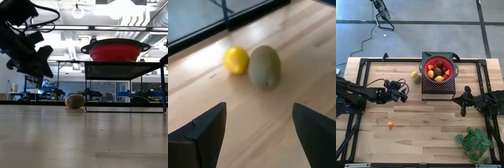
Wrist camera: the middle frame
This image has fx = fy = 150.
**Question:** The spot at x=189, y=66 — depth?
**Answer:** 0.276 metres.

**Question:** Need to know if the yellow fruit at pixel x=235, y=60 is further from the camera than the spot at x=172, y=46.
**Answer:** No.

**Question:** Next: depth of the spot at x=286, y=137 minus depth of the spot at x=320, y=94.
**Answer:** -0.041 metres.

